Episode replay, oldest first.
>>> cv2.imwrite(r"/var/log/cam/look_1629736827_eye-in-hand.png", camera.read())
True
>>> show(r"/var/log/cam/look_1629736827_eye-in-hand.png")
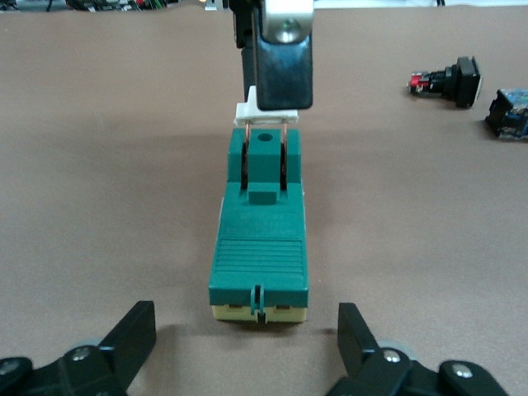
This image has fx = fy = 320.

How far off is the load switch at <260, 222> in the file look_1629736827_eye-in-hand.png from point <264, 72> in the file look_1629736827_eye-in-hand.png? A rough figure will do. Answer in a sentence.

The direct distance between point <264, 72> in the file look_1629736827_eye-in-hand.png and the load switch at <260, 222> in the file look_1629736827_eye-in-hand.png works out to 7 centimetres.

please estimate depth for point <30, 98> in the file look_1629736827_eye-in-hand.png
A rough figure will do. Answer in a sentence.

Seen from the camera, point <30, 98> in the file look_1629736827_eye-in-hand.png lies at a depth of 34 centimetres.

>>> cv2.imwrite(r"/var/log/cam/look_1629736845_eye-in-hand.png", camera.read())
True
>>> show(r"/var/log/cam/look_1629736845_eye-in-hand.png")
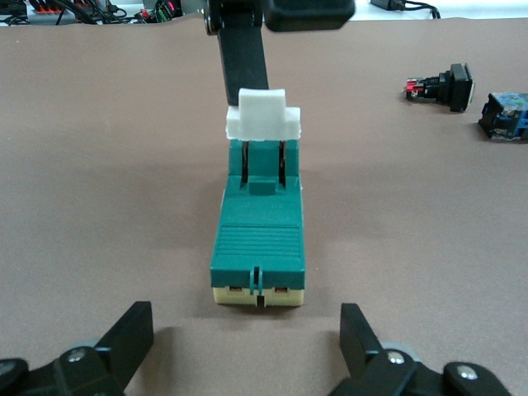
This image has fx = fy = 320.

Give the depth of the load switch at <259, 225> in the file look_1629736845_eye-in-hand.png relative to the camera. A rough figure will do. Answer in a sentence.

Relative to the camera, the load switch at <259, 225> in the file look_1629736845_eye-in-hand.png sits at a depth of 16 centimetres.

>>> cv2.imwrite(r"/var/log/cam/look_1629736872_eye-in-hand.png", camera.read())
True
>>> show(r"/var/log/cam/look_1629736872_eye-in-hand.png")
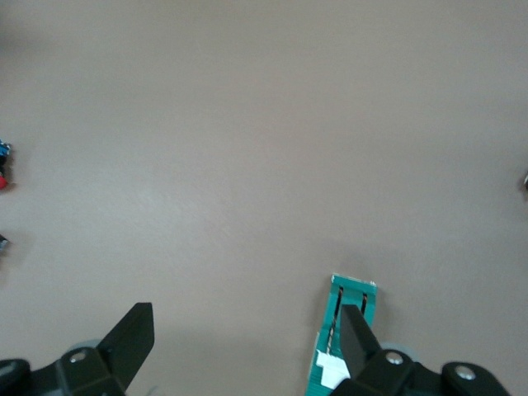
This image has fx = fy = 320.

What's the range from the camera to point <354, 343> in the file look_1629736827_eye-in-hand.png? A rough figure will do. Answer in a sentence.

Point <354, 343> in the file look_1629736827_eye-in-hand.png has a depth from the camera of 12 centimetres.

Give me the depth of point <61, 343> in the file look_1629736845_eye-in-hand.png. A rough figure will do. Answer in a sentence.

Relative to the camera, point <61, 343> in the file look_1629736845_eye-in-hand.png sits at a depth of 15 centimetres.

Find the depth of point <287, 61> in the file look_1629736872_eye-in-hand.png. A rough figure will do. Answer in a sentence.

The range from the camera to point <287, 61> in the file look_1629736872_eye-in-hand.png is 42 centimetres.

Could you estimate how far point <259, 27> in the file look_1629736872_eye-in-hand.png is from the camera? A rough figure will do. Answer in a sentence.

Along the camera's viewing axis, point <259, 27> in the file look_1629736872_eye-in-hand.png is 45 centimetres out.

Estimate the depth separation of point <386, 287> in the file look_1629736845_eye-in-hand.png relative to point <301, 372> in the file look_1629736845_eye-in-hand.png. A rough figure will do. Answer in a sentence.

The distance from the camera to point <386, 287> in the file look_1629736845_eye-in-hand.png exceeds that to point <301, 372> in the file look_1629736845_eye-in-hand.png by 3 centimetres.

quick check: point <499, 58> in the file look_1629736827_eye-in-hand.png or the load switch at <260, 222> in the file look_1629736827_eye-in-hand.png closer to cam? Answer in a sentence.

Out of point <499, 58> in the file look_1629736827_eye-in-hand.png and the load switch at <260, 222> in the file look_1629736827_eye-in-hand.png, closest to the camera is the load switch at <260, 222> in the file look_1629736827_eye-in-hand.png.

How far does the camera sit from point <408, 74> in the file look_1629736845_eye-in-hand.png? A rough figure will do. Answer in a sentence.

The depth of point <408, 74> in the file look_1629736845_eye-in-hand.png is 41 centimetres.

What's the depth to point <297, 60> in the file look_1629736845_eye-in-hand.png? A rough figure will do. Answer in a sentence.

Point <297, 60> in the file look_1629736845_eye-in-hand.png appears at a camera distance of 45 centimetres.

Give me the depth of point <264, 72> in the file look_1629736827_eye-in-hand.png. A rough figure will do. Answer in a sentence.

The distance from the camera to point <264, 72> in the file look_1629736827_eye-in-hand.png is 12 centimetres.

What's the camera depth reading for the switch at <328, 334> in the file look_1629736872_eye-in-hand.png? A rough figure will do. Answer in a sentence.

The switch at <328, 334> in the file look_1629736872_eye-in-hand.png appears at a camera distance of 29 centimetres.

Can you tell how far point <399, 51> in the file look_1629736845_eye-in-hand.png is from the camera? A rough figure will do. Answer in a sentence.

The camera is separated from point <399, 51> in the file look_1629736845_eye-in-hand.png by 48 centimetres.

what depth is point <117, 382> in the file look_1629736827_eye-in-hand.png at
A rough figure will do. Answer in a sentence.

From the look of it, point <117, 382> in the file look_1629736827_eye-in-hand.png is 9 centimetres from the camera.

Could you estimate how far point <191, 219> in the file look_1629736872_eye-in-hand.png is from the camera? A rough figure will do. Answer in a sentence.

The camera is separated from point <191, 219> in the file look_1629736872_eye-in-hand.png by 39 centimetres.

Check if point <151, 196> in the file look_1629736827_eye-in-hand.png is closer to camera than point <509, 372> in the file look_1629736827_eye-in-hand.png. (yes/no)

no

